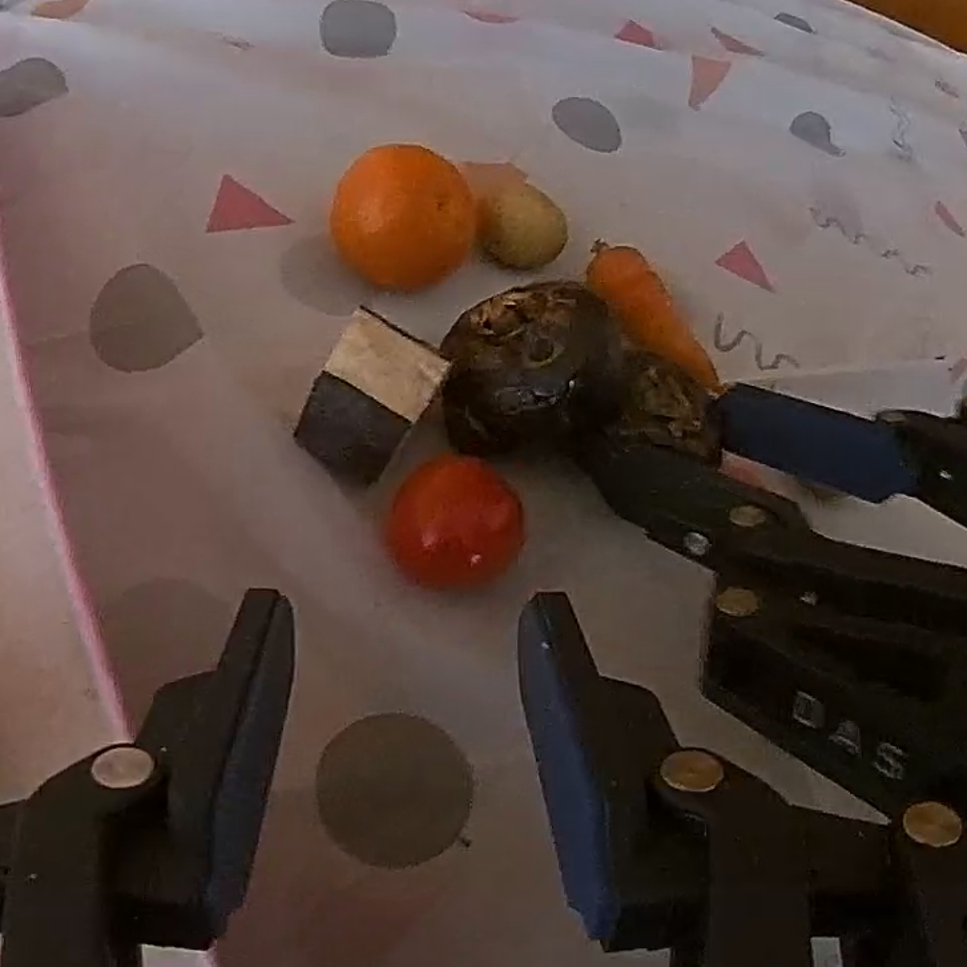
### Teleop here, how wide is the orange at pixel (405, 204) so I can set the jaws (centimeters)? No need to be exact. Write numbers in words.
four centimetres

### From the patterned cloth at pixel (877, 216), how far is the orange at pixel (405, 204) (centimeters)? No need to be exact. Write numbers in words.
twenty-six centimetres

